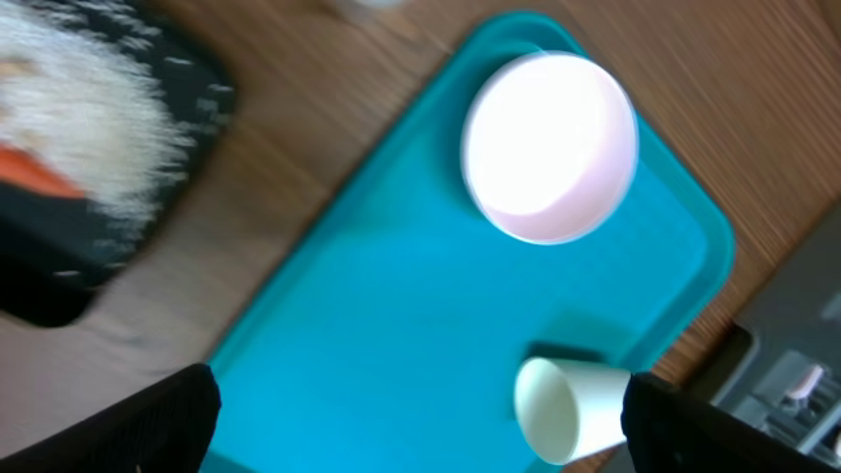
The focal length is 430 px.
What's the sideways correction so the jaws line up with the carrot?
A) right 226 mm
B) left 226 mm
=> B) left 226 mm
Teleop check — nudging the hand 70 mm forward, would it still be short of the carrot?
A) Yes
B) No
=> A) Yes
